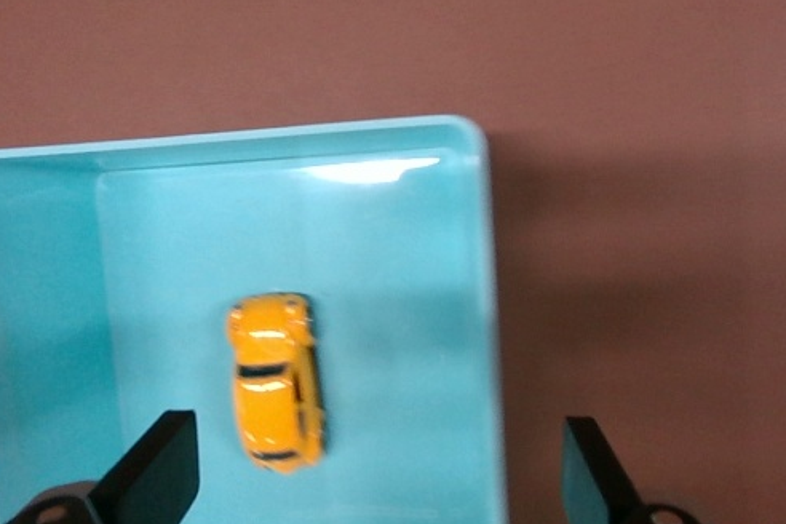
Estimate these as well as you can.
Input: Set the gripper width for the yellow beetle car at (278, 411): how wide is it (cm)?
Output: 4.6
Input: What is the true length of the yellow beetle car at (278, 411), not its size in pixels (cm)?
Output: 10.3
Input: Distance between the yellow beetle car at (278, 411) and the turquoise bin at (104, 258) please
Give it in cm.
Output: 15.1
